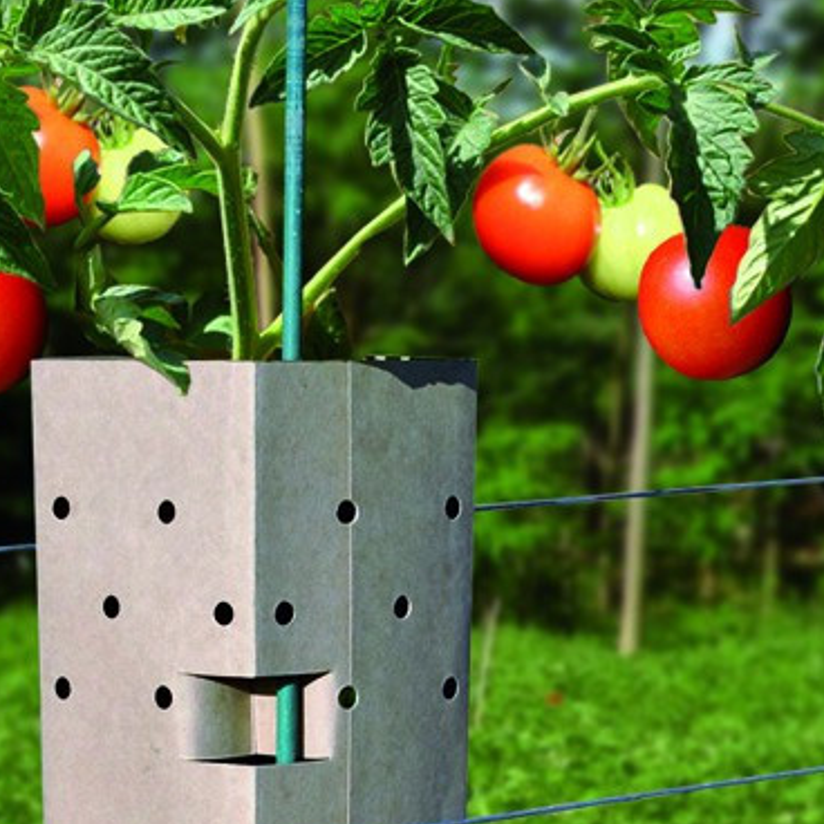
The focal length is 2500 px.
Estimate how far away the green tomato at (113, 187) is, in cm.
217.4
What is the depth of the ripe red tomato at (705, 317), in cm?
217.6
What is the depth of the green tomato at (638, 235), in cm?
226.0
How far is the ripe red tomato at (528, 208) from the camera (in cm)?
222.1
